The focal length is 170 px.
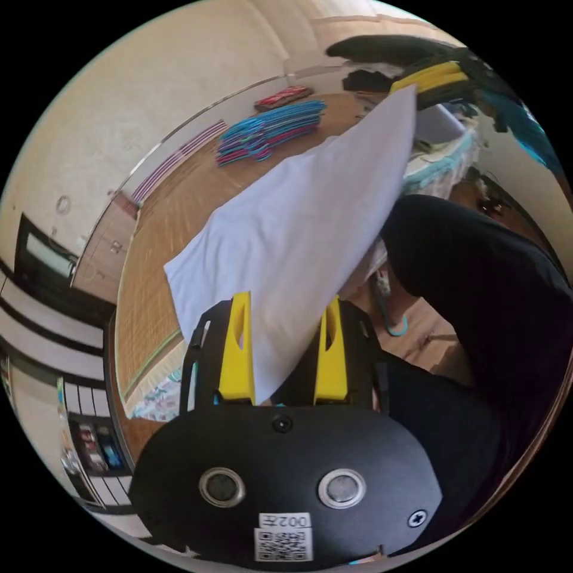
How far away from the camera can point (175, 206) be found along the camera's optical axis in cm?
69.6

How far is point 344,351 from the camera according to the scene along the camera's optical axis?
0.250ft

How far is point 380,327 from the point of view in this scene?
2.410 feet

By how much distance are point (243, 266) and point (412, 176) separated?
437mm

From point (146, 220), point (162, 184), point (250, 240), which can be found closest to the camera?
point (250, 240)

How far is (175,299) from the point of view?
0.35 metres

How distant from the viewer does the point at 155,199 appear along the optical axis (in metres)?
1.10

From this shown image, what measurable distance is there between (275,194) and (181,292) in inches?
12.20

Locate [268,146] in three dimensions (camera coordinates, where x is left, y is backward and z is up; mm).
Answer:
(81, -494, 546)

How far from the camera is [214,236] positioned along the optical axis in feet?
1.19

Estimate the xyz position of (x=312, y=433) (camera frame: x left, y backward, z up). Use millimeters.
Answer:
(-7, -43, -46)

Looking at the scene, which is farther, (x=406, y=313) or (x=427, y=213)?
(x=406, y=313)

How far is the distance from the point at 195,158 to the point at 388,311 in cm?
198.1

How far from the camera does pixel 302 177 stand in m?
0.31

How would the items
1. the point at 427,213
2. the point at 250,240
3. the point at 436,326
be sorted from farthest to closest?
the point at 436,326 → the point at 250,240 → the point at 427,213

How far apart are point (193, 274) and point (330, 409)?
40.5 cm

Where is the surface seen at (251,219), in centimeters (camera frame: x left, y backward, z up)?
(7.8, -32.1, 14.7)

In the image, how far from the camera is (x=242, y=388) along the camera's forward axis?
0.06m

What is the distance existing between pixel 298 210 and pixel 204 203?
453 mm

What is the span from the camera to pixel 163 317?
35.8cm

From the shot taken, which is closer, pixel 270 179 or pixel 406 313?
pixel 270 179

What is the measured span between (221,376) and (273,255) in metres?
0.22

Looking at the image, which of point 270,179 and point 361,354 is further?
point 270,179
